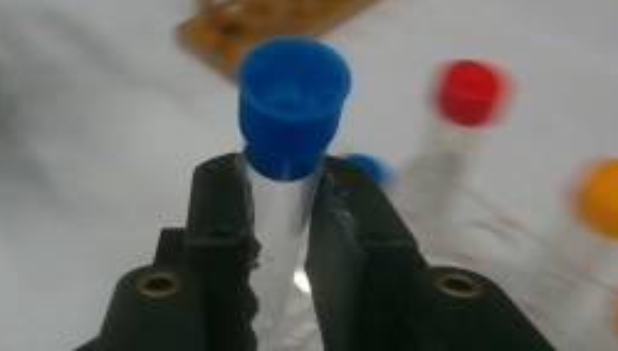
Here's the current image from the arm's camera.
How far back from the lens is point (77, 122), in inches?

That's 12.6in.

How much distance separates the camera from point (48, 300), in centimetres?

It's about 24.2cm away.

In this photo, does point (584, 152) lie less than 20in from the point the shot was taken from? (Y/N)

Y

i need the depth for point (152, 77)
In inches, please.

About 13.9in.

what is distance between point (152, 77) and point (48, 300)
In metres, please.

My estimate is 0.170m.

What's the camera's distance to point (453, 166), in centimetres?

Depth: 18.9cm.

